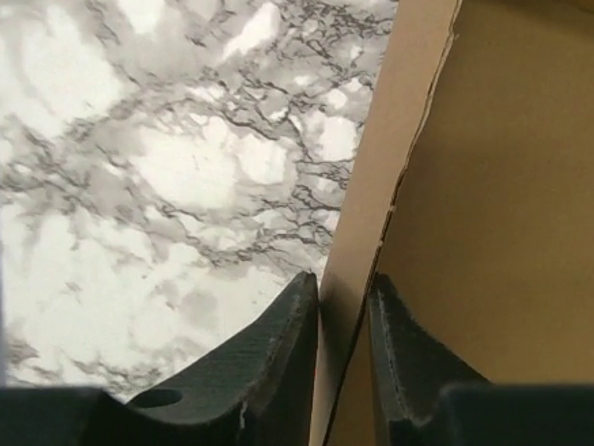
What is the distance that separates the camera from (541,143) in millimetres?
152

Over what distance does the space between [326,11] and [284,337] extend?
0.205 metres

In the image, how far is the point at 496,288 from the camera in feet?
0.529

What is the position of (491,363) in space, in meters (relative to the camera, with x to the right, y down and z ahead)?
(0.057, 0.041, 0.166)

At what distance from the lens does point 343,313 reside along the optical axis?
0.130 metres

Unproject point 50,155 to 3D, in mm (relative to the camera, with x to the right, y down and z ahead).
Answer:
(-158, -44, 404)

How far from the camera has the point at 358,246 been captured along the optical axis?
130 mm

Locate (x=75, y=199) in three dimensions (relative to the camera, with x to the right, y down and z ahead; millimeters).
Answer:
(-138, -15, 391)

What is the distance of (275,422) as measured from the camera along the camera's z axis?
2.99 inches

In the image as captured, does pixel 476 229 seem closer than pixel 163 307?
Yes

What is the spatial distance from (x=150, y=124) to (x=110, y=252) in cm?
8.4

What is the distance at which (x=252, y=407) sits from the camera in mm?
69

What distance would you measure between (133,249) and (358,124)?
16.8 centimetres

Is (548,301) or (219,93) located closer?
(548,301)

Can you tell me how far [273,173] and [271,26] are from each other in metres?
0.071

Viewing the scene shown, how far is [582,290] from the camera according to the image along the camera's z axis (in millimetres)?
163

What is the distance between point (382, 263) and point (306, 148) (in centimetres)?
13.7

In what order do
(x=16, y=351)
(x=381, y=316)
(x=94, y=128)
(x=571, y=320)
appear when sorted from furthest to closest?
1. (x=16, y=351)
2. (x=94, y=128)
3. (x=571, y=320)
4. (x=381, y=316)

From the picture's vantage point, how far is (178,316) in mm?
342

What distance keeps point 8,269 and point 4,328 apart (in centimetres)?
4.4

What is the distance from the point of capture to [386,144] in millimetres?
126

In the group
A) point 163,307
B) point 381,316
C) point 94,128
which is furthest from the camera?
point 94,128

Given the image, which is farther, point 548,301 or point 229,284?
point 229,284
